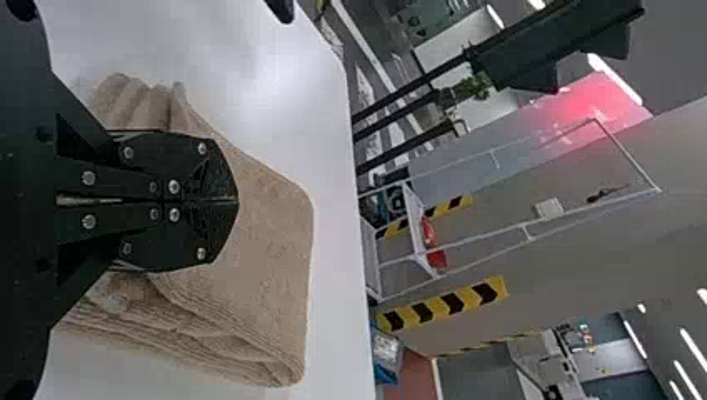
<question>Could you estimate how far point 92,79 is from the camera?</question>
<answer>Estimated at 263 millimetres.</answer>
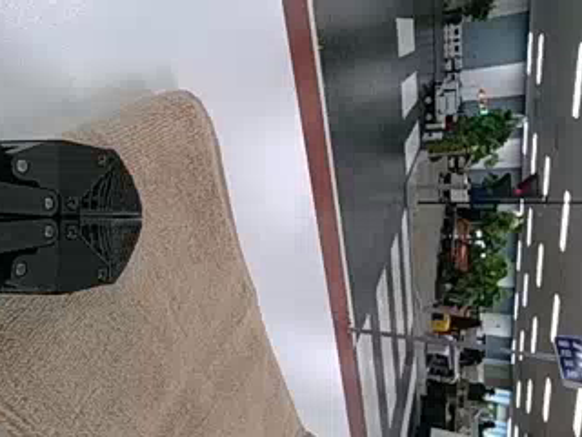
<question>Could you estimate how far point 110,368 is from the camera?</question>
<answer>Estimated at 203 millimetres.</answer>
